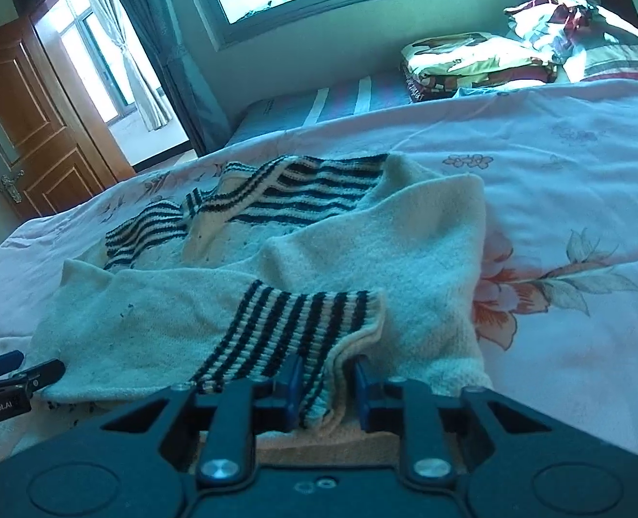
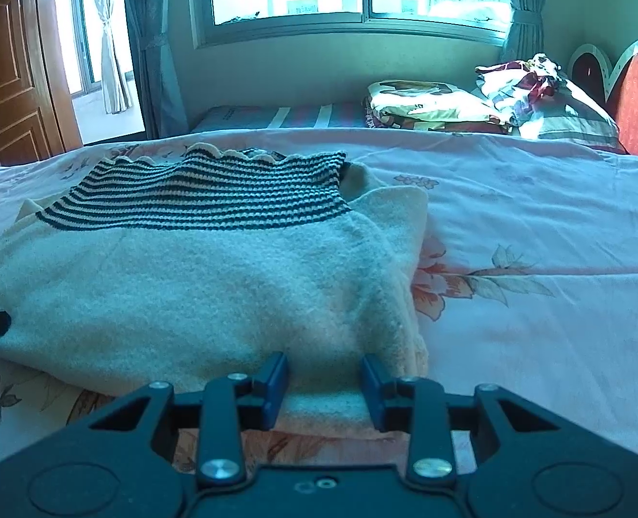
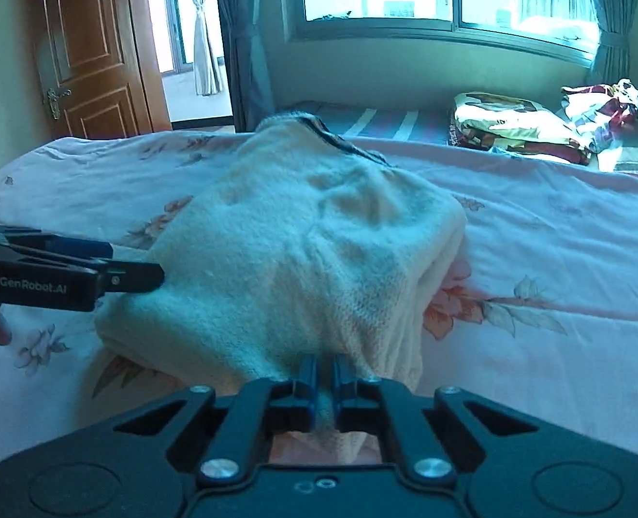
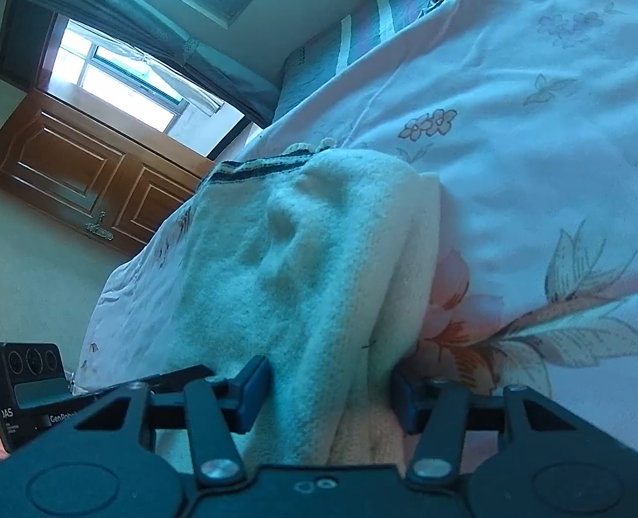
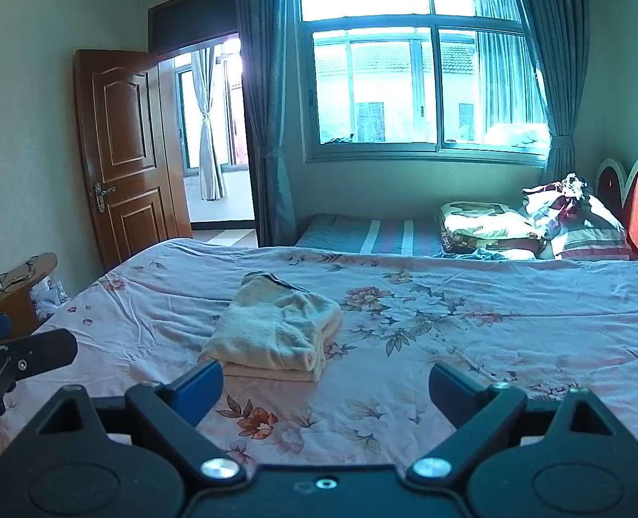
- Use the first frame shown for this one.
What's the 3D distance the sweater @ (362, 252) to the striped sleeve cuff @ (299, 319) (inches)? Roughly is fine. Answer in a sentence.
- The distance from the sweater @ (362, 252) to the striped sleeve cuff @ (299, 319) is 2 inches.
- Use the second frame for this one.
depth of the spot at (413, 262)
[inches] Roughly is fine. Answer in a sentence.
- The z-distance from the camera to the spot at (413, 262) is 8 inches.
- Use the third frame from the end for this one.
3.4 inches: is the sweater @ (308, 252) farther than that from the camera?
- Yes.
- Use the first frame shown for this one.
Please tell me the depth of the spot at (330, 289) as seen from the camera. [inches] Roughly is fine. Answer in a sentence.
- Along the camera's viewing axis, the spot at (330, 289) is 7 inches out.
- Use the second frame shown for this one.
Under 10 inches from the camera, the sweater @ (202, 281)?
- Yes.
